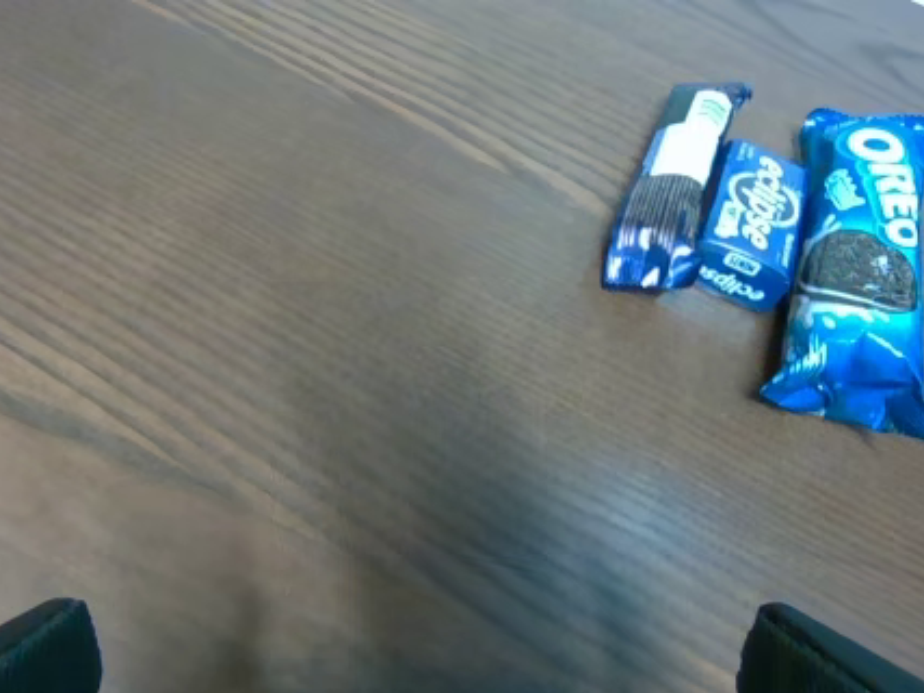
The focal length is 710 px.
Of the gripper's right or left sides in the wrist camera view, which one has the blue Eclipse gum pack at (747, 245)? right
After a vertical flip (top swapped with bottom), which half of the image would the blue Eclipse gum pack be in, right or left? right
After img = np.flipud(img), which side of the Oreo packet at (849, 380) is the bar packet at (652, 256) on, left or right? left
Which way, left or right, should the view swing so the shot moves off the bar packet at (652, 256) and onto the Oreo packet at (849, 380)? right
